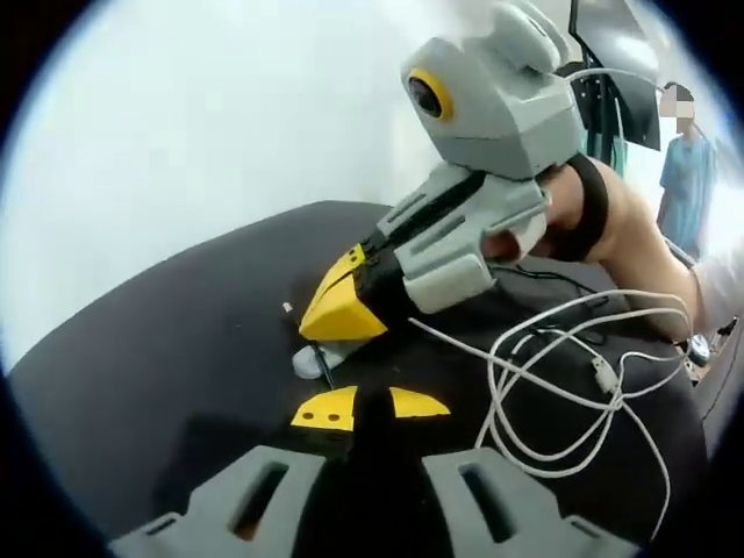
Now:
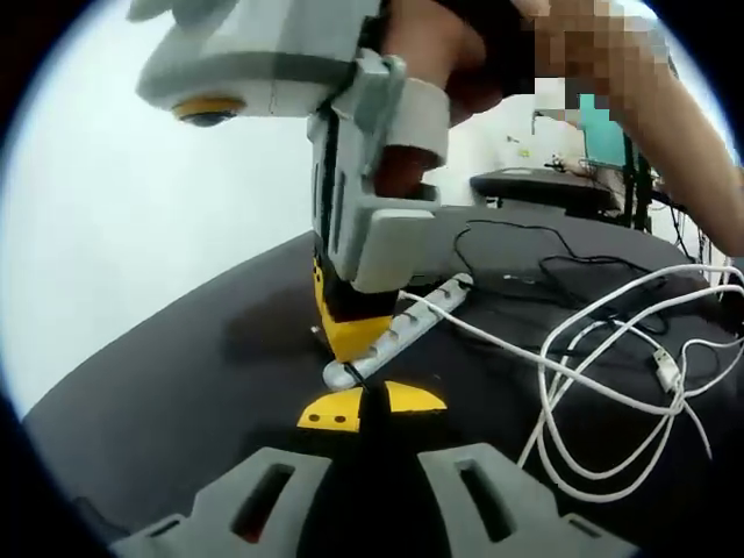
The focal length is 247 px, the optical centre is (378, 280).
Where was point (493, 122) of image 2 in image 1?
hidden
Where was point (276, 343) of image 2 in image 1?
[239, 332]
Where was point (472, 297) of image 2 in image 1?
hidden
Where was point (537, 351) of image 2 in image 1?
[487, 350]
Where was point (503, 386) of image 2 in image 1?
[456, 379]
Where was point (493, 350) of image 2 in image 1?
[446, 347]
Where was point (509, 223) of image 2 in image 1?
hidden
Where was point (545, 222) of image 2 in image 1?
hidden
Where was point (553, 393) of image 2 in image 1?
[502, 386]
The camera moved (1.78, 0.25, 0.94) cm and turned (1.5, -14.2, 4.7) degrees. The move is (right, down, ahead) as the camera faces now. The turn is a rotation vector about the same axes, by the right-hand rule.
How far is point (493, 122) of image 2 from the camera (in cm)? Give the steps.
In image 1: hidden, so can't triangulate
Depth ≈ 108.2 cm
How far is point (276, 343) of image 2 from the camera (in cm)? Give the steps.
In image 1: (239, 332)
Lens distortion: too large to triangulate
Depth ≈ 16.1 cm
